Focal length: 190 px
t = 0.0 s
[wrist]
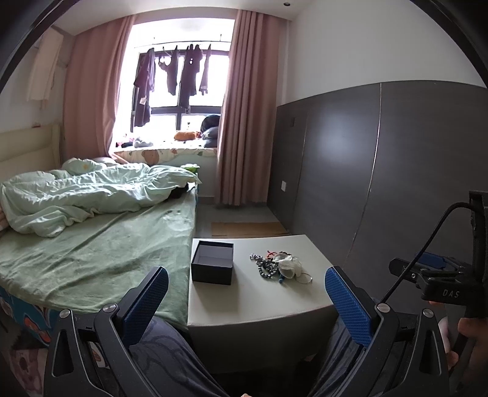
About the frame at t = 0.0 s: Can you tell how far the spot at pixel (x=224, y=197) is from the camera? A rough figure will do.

2052 millimeters

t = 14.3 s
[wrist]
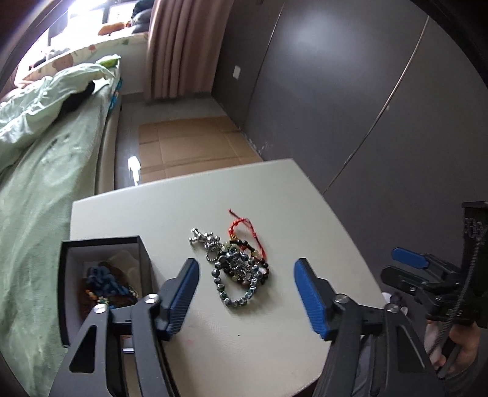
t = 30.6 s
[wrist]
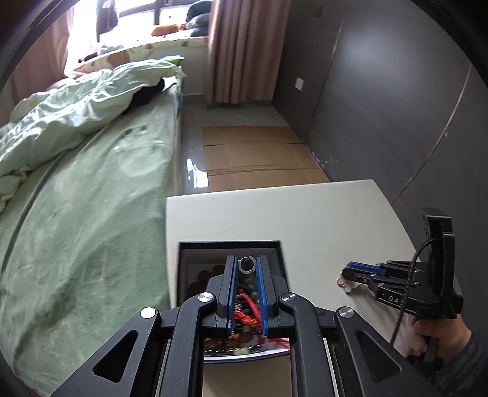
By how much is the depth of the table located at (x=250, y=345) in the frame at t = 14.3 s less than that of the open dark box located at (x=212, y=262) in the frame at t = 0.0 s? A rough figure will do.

289 millimeters

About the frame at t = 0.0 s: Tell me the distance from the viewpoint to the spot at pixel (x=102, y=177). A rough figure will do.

1039 millimeters

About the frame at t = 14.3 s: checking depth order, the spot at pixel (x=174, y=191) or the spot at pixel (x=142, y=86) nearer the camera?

the spot at pixel (x=174, y=191)

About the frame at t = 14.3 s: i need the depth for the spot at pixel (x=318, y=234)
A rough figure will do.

297 millimeters

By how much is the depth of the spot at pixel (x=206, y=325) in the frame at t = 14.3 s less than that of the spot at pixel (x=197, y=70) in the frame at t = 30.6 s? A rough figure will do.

1000 millimeters

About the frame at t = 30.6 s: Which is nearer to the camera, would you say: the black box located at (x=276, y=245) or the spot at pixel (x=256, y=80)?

the black box located at (x=276, y=245)

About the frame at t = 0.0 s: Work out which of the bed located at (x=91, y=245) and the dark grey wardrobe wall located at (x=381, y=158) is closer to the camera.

the bed

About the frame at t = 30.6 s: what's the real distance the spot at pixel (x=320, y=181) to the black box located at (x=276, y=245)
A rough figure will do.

939 millimeters

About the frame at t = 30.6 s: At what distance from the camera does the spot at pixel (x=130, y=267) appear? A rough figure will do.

207 millimeters

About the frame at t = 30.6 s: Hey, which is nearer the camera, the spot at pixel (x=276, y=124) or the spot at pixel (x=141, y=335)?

the spot at pixel (x=141, y=335)

